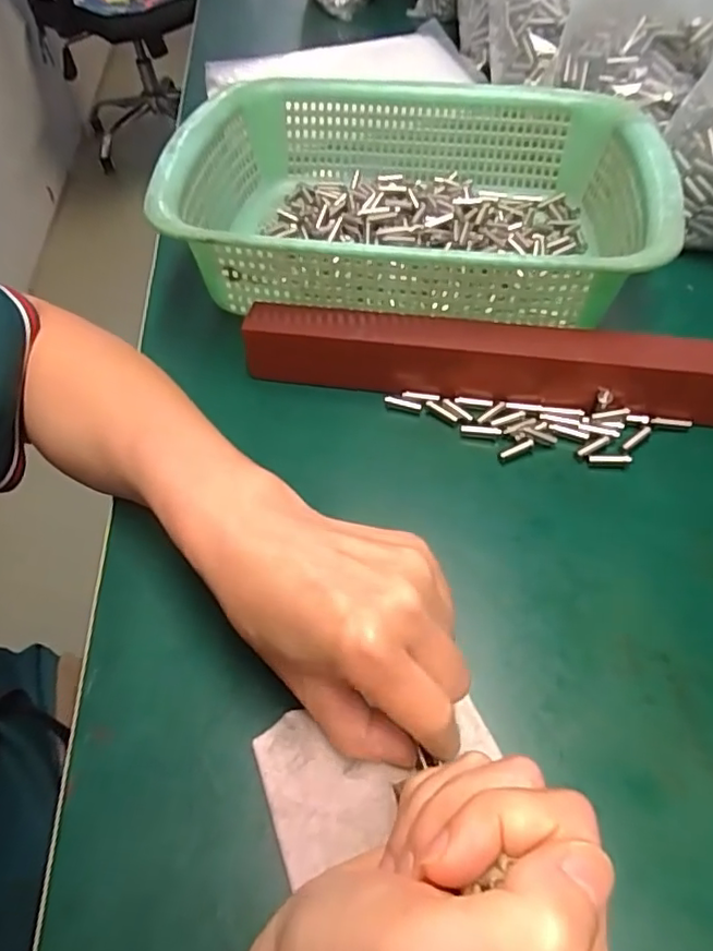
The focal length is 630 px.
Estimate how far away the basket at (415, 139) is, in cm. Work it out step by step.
Endpoints: (146, 193), (684, 210)
Actual size ≈ 35.1 cm
Apparent size = √((684 - 146)² + (210 - 193)²) = 538 px
Depth = focal length × actual size / apparent size = 630 × 35.1 / 538 = 41.1 cm
